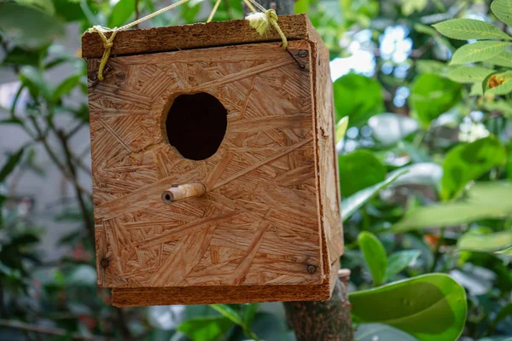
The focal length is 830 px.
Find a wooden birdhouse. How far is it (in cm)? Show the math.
Pixel: (213, 165)
Edge pixels: (200, 25), (229, 301)
Span in pixels = sqrt((229 - 200)^2 + (301 - 25)^2) = 278 px
Real span: about 19.1 cm
Distance from the camera = focal length * real span / span in pixels = 830 * 19.1 / 278 = 57.0 cm
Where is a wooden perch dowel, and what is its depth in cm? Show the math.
Pixel: (183, 192)
Edge pixels: (162, 197), (206, 187)
Span in pixels = sqrt((206 - 162)^2 + (197 - 187)^2) = 45 px
Real span: about 2.8 cm
Distance from the camera = focal length * real span / span in pixels = 830 * 2.8 / 45 = 51.6 cm
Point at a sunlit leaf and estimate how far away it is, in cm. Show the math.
Pixel: (469, 164)
Edge pixels: (441, 185), (499, 141)
Span in pixels = sqrt((499 - 441)^2 + (185 - 141)^2) = 73 px
Real span: about 6.9 cm
Distance from the camera = focal length * real span / span in pixels = 830 * 6.9 / 73 = 78.5 cm
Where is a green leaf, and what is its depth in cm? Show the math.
Pixel: (470, 30)
Edge pixels: (433, 26), (511, 37)
Span in pixels = sqrt((511 - 433)^2 + (37 - 26)^2) = 79 px
Real span: about 5.1 cm
Distance from the camera = focal length * real span / span in pixels = 830 * 5.1 / 79 = 53.6 cm
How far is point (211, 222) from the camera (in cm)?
57.0
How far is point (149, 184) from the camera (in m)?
0.578
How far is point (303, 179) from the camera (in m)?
0.556
